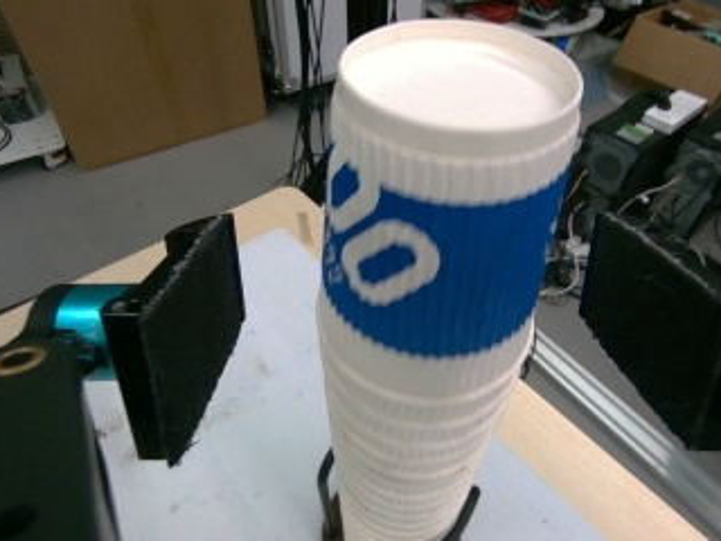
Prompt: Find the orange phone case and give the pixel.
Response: not in this picture

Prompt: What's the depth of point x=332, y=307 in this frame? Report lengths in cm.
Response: 15.0

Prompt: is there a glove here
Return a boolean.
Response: false

